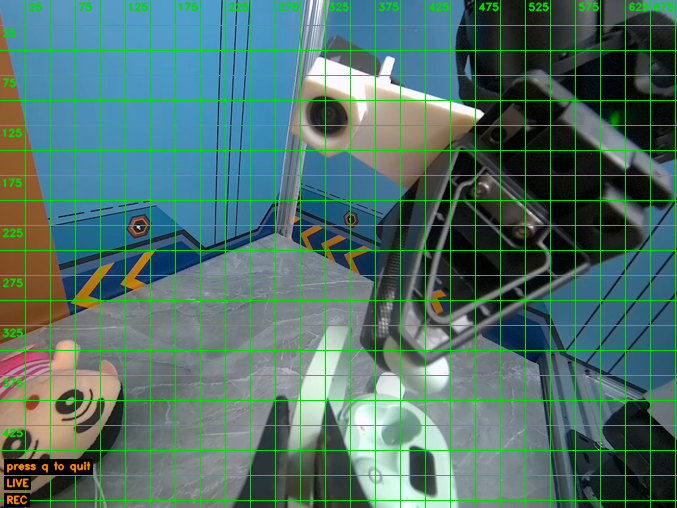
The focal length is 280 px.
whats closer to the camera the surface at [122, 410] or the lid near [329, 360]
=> the lid near [329, 360]
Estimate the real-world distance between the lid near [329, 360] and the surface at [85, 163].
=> approximately 525mm
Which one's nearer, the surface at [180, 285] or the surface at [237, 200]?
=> the surface at [180, 285]
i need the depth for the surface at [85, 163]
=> approximately 396mm
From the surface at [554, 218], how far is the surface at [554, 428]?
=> approximately 545mm
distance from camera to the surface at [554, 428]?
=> approximately 516mm
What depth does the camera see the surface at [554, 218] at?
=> approximately 122mm
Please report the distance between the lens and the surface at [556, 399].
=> approximately 574mm
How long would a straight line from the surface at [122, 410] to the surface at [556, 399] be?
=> approximately 693mm
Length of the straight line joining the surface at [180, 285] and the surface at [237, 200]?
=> approximately 258mm
